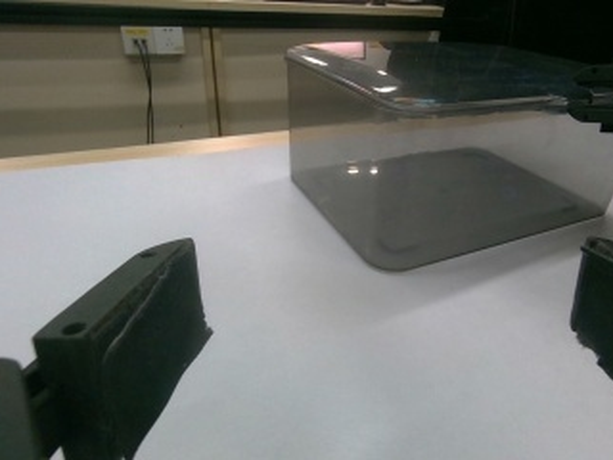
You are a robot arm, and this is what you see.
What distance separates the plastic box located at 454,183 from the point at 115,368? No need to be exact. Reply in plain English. Looks like 20 cm.
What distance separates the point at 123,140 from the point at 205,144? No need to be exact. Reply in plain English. Looks like 106 cm.
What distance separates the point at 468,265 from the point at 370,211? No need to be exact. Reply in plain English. Looks like 8 cm.
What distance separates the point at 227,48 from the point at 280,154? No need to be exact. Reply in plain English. Looks like 117 cm.
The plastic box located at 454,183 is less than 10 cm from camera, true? nope
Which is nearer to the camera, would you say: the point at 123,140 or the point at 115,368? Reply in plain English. It's the point at 115,368.
